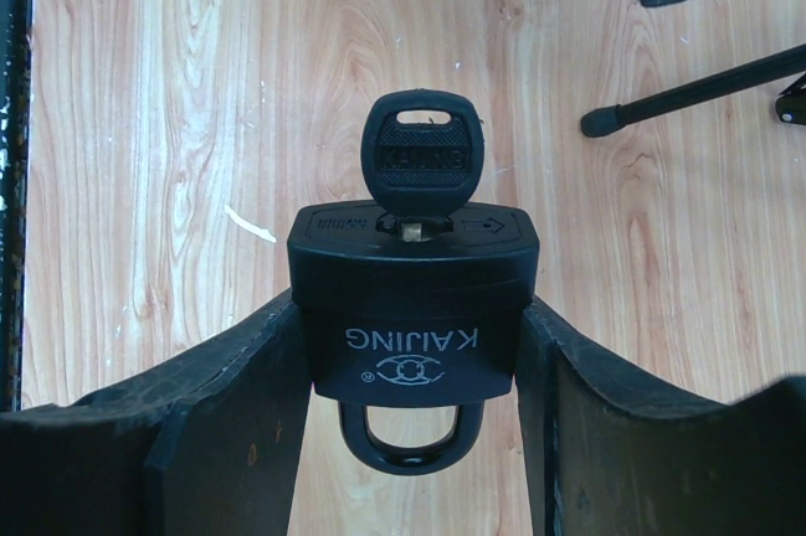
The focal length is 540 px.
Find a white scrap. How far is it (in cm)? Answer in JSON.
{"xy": [242, 222], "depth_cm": 29.9}
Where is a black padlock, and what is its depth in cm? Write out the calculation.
Location: (410, 262)
Endpoints: (302, 311), (538, 251)
Apparent size = sqrt((538 - 302)^2 + (311 - 251)^2) = 244 px
True size ≈ 5.5 cm
Distance from the camera = focal length * true size / apparent size = 540 * 5.5 / 244 = 12.2 cm
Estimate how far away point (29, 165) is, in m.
0.276
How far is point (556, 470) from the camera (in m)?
0.090
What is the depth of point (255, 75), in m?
0.308
